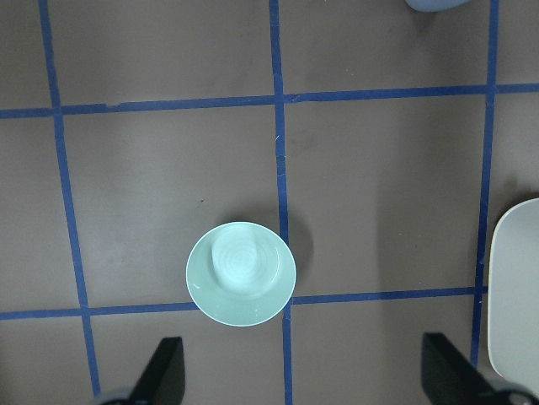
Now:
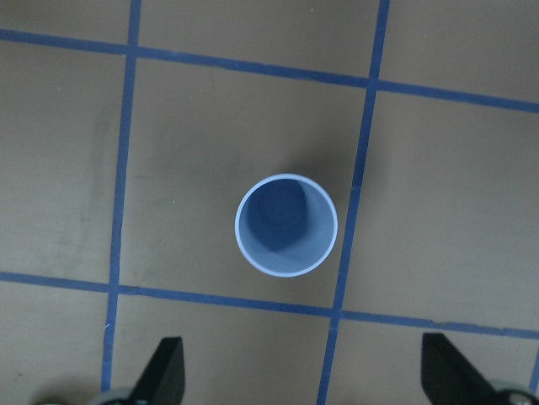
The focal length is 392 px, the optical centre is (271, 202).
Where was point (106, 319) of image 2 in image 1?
[275, 131]
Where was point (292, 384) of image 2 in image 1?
[456, 169]
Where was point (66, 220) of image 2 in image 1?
[227, 37]
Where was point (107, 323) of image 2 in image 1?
[277, 135]
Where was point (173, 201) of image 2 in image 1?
[324, 0]
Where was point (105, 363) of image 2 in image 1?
[279, 176]
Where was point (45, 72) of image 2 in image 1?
out of view
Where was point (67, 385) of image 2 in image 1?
[247, 204]
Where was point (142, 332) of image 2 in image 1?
[310, 139]
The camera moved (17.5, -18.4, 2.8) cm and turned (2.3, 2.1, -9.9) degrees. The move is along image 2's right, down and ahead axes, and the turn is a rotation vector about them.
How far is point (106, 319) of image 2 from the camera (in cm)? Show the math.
Match in image 1: (275, 131)
Lens distortion: small
With the camera's turn undone = (275, 131) rotated by (-2.3, -2.1, 9.9) degrees = (271, 148)
Disparity in y = 148 - 319 = -171 px
Pixels from centre = 148 - 202 = -54 px
Depth = (focal length · move down - pixels from centre · move ahead) / disparity = (392 · (-18.4) - (-54) · 2.8) / (-171) = (-7212.8 - (-151.2)) / (-171) = -7061.6 / (-171) = 41.3 cm
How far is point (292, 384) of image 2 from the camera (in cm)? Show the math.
Match in image 1: (456, 169)
Lens distortion: small
With the camera's turn undone = (456, 169) rotated by (-2.3, -2.1, 9.9) degrees = (440, 216)
Disparity in y = 216 - 384 = -168 px
Pixels from centre = 216 - 202 = 14 px
Depth = (focal length · move down - pixels from centre · move ahead) / disparity = (392 · (-18.4) - 14 · 2.8) / (-168) = (-7212.8 - 39.2) / (-168) = -7252 / (-168) = 43.2 cm
